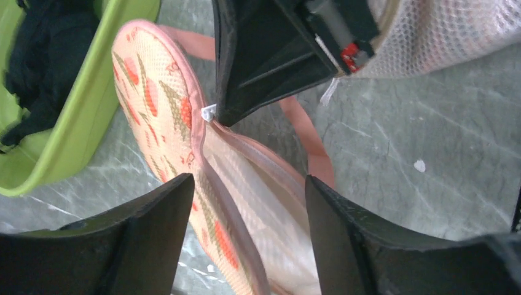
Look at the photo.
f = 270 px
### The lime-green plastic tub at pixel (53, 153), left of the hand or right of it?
left

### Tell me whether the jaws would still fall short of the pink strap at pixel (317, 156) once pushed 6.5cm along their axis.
yes

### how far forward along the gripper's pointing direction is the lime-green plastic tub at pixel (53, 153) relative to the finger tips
10.2cm

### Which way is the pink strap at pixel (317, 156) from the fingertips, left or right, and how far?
right: 6.3cm

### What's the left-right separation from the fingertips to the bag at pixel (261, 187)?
right: 0.7cm

